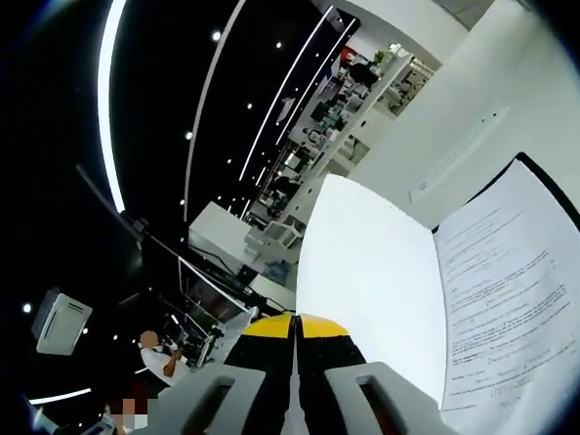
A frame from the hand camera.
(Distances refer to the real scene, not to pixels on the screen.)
The spot at (247, 251) and the spot at (274, 140) sit about 3.59 m from each other.
Measured from the camera, the farther of the spot at (421, 356) and the spot at (285, 223) is the spot at (285, 223).
In this image, the depth of the spot at (212, 244) is roughly 4.31 m.
The depth gap between the spot at (247, 251) and the farther spot at (274, 140) is 1.68 m.
From the look of it, the spot at (395, 84) is 2.96 m from the camera.
Measured from the camera, the spot at (455, 316) is 0.15 m away.
Straight-line distance, the spot at (455, 316) to the spot at (285, 223): 3.26 m.
The distance from the spot at (421, 356) to the spot at (212, 244) is 4.60 m.
